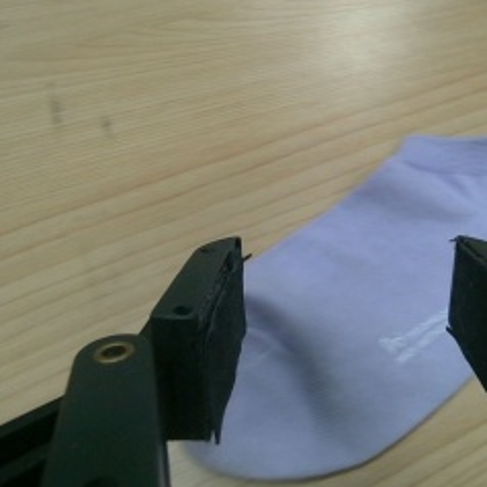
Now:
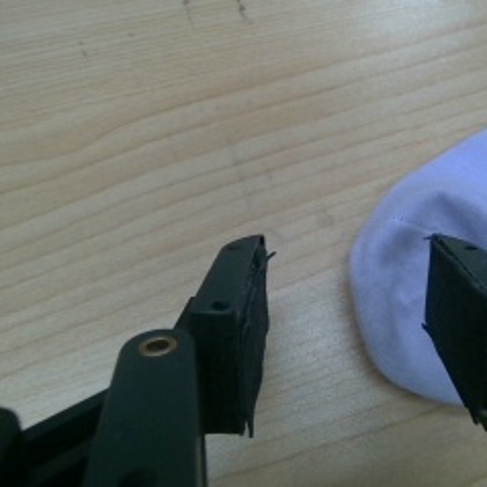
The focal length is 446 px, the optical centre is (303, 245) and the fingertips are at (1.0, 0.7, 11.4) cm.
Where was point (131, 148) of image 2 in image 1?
out of view
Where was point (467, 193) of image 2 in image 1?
[280, 286]
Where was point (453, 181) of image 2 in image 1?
[274, 274]
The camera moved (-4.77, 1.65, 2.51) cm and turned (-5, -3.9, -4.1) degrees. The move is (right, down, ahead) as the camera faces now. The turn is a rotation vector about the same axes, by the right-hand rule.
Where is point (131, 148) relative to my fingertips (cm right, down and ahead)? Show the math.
Same point in image 1: out of view, so can't triangulate
Estimated depth: about 15.0 cm
Right of the camera = (x - centre x) * depth / focal length = (131 - 303) * 15.0 / 446 = -5.8 cm
Down from the camera = (y - centre y) * depth / focal length = (148 - 245) * 15.0 / 446 = -3.3 cm
From the fingertips = (right, down, depth) - fingertips = (-5.8, -3.3, 15.0) - (1.0, 0.7, 11.4) = (-6.8, -4.0, 3.6) cm
Between the fingers? no
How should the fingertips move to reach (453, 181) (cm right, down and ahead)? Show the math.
Same point in image 1: (274, 274)
Lens distortion: small
With the camera's turn undone = (274, 274) rotated by (5, 3.9, 4.1) degrees = (304, 234)
Shift in x = 304 - 453 = -149 px
Pixels from centre = 304 - 303 = 1 px
Depth = (focal length * move right - pixels from centre * move ahead) / shift = (446 * (-4.77) - 1 * 2.51) / (-149) = (-2127.42 - 2.51) / (-149) = -2129.93 / (-149) = 14.3 cm
Right of the camera = (x - centre x) * depth / focal length = (453 - 303) * 14.3 / 446 = 4.8 cm
Down from the camera = (y - centre y) * depth / focal length = (181 - 245) * 14.3 / 446 = -2.1 cm
From the fingertips = (right, down, depth) - fingertips = (4.8, -2.1, 14.3) - (1.0, 0.7, 11.4) = (3.8, -2.8, 2.9) cm
Between the fingers? no
